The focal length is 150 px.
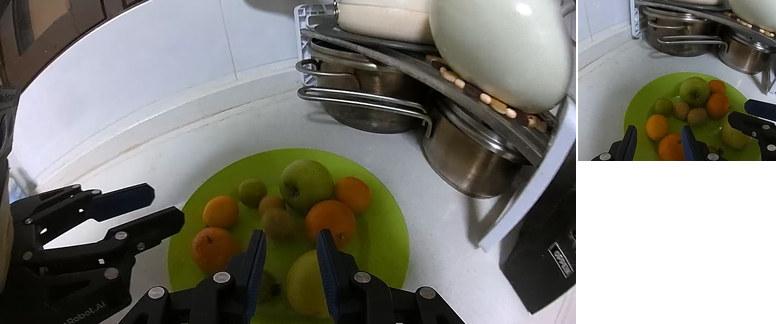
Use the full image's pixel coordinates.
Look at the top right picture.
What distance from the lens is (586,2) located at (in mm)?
248

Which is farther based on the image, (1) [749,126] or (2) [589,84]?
(2) [589,84]

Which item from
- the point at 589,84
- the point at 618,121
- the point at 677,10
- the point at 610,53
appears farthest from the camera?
the point at 610,53

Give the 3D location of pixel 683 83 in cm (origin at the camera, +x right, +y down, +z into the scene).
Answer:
(1.0, 0.4, 23.2)

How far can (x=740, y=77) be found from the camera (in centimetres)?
33.5

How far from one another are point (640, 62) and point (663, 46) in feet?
0.234

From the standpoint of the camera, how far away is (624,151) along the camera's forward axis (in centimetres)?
8.0

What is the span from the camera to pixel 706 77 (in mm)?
286

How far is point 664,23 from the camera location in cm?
30.8

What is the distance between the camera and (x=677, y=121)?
219 millimetres

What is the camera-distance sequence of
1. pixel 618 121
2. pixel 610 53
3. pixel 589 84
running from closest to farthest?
1. pixel 618 121
2. pixel 589 84
3. pixel 610 53

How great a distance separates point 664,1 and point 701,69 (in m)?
0.178

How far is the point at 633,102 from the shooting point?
0.220m

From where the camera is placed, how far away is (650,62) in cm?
34.1

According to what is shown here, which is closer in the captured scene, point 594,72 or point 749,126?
point 749,126

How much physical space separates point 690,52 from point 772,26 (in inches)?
8.05

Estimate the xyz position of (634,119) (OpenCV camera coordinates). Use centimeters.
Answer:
(-6.2, 5.6, 20.1)

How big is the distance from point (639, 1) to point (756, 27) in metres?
0.270

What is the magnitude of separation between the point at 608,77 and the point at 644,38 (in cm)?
19.1

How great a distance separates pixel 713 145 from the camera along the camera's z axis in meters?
0.192

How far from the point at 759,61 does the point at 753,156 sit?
9.14 inches

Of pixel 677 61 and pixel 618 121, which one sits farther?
pixel 677 61

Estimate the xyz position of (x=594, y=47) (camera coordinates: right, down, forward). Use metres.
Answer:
(-0.196, -0.084, 0.310)
